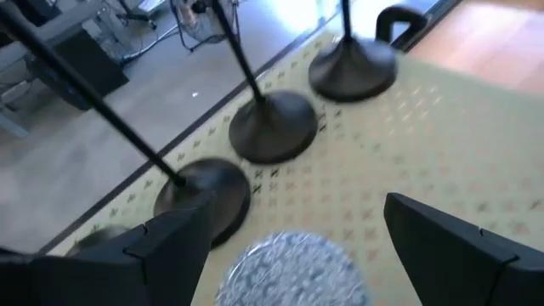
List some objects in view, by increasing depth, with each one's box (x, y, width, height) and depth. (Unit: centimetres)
speckled gray round plate: [215, 232, 155, 74], 10.7 cm
black round-base stand: [154, 158, 97, 90], 17.0 cm
black round-base stand: [229, 91, 89, 73], 18.4 cm
black round-base stand: [309, 37, 88, 65], 20.0 cm

